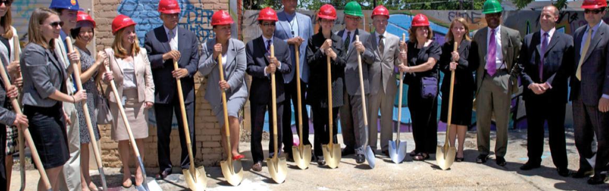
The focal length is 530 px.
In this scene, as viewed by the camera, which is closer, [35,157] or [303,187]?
[35,157]

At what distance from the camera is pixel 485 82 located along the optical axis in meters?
6.10

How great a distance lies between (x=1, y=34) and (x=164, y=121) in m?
1.82

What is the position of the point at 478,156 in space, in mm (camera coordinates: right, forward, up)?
(2089, 6377, -731)

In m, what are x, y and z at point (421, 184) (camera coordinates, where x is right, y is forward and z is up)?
(1.20, 5.42, -0.90)

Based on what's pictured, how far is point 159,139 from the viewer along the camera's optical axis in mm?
5724

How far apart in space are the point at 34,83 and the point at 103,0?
2335mm

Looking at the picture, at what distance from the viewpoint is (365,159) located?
20.3 ft

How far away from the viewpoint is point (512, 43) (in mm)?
5972

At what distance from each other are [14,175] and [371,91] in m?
4.13

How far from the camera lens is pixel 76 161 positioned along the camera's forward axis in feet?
15.5

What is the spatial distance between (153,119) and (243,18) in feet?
8.55

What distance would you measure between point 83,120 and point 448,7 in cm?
4156

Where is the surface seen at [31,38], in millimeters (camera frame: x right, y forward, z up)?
(-2047, 4056, 425)

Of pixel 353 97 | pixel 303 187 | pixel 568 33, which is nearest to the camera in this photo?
pixel 303 187

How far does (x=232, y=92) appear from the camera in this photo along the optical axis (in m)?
5.78

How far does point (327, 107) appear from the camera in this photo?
20.3ft

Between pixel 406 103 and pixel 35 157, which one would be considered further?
pixel 406 103

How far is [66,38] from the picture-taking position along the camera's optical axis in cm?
445

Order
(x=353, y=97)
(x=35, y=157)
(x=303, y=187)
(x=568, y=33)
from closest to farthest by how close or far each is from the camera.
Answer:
(x=35, y=157), (x=303, y=187), (x=353, y=97), (x=568, y=33)

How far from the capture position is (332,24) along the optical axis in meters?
6.06

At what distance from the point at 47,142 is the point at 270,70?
94.6 inches

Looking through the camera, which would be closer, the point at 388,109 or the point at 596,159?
the point at 596,159
